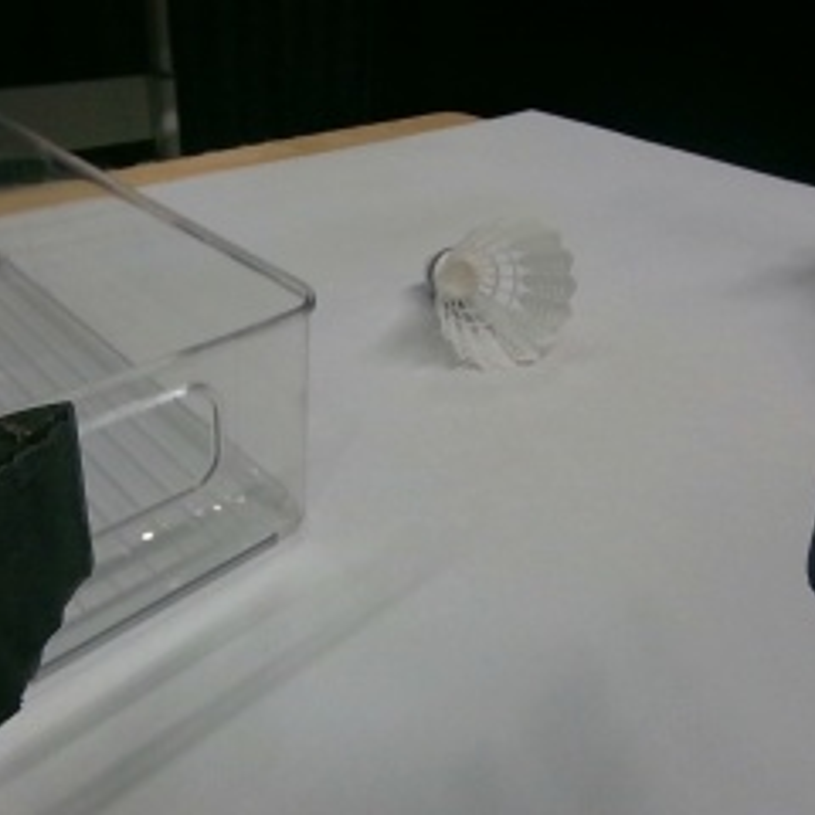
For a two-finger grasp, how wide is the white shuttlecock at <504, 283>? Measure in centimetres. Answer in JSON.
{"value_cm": 6.0}
